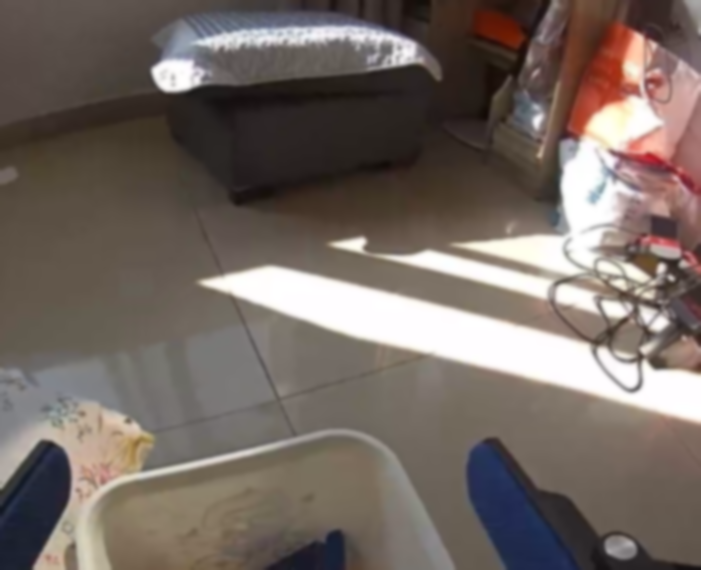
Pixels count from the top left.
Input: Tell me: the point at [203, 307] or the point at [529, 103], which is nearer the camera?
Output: the point at [203, 307]
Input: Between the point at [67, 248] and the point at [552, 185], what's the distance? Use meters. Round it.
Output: 1.22 metres
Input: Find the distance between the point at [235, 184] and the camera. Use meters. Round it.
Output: 1.07 metres
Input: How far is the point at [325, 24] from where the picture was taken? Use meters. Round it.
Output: 1.10 metres
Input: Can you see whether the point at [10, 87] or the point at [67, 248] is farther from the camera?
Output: the point at [10, 87]
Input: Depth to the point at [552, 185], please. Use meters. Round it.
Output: 1.26 metres
